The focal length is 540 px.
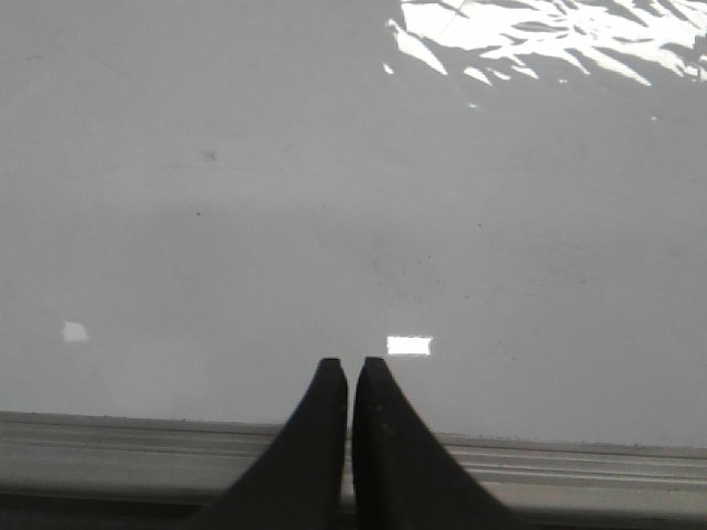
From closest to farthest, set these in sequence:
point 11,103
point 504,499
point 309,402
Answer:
point 309,402 < point 504,499 < point 11,103

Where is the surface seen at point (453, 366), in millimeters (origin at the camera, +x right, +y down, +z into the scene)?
(31, 38, 168)

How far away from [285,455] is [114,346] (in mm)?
112

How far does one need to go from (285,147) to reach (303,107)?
14mm

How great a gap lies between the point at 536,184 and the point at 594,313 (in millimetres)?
42

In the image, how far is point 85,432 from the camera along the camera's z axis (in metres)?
0.16

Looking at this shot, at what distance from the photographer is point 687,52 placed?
0.558ft

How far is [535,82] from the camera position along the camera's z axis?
17.1 centimetres

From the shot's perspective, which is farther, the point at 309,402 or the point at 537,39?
the point at 537,39

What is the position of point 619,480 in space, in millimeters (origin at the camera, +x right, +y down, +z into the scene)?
(76, 68, 157)

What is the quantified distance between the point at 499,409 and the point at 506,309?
30 millimetres

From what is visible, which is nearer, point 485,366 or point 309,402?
point 309,402

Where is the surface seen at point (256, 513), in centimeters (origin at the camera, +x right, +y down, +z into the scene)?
(-1.1, 3.1, 6.3)

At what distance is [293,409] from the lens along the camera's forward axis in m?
0.16

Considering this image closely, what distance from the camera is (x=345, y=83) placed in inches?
6.81

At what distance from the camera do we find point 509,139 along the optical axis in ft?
0.56

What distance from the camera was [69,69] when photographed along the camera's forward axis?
6.93 inches

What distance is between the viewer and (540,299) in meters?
0.17

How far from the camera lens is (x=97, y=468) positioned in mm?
152

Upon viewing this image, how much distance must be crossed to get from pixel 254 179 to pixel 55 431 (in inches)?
3.69

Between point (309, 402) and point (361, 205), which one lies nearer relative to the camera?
point (309, 402)

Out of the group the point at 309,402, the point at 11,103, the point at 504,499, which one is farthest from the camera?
the point at 11,103

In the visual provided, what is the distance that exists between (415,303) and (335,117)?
64 millimetres
